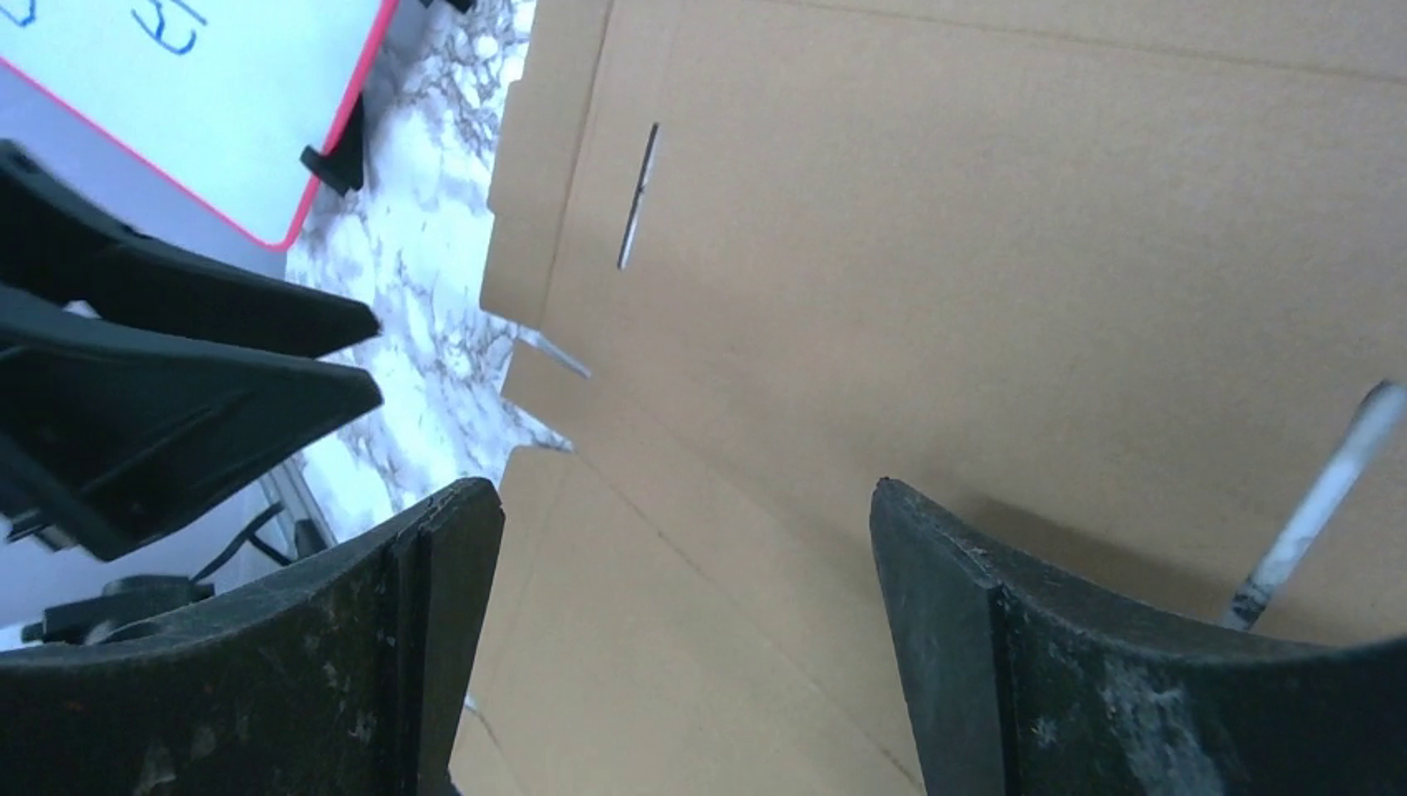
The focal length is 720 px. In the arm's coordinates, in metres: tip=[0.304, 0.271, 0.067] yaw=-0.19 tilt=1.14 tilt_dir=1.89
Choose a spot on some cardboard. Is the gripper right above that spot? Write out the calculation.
Cardboard: pixel (1009, 281)
Spot straight below the gripper: (840, 480)
Offset right in the picture: about 0.047 m
Offset up in the picture: about 0.044 m
Picture right, in the arm's axes = (cos(yaw), sin(yaw)) = (cos(-0.19), sin(-0.19)) = (0.982, -0.189)
Picture up, in the arm's axes = (-sin(yaw), cos(yaw)) = (0.189, 0.982)
Move = offset right * picture right + offset up * picture up = 0.047 * (0.982, -0.189) + 0.044 * (0.189, 0.982) = (0.054, 0.034) m
Goal = tip + move = (0.304, 0.271) + (0.054, 0.034) = (0.358, 0.305) m
Distance to move = sqrt(0.054^2 + 0.034^2) = 0.064 m
Lined up (within 0.02 m)? 0.064 >= 0.02, so no
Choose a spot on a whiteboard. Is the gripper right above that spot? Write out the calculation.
Whiteboard: pixel (213, 82)
Spot straight below the gripper: (840, 480)
Offset right in the picture: about -0.372 m
Offset up in the picture: about 0.216 m
Picture right, in the arm's axes = (cos(yaw), sin(yaw)) = (cos(-0.19), sin(-0.19)) = (0.982, -0.189)
Picture up, in the arm's axes = (-sin(yaw), cos(yaw)) = (0.189, 0.982)
Move = offset right * picture right + offset up * picture up = -0.372 * (0.982, -0.189) + 0.216 * (0.189, 0.982) = (-0.324, 0.282) m
Goal = tip + move = (0.304, 0.271) + (-0.324, 0.282) = (-0.020, 0.553) m
Distance to move = sqrt((-0.324)^2 + 0.282^2) = 0.430 m
Lined up (within 0.02 m)? 0.430 >= 0.02, so no
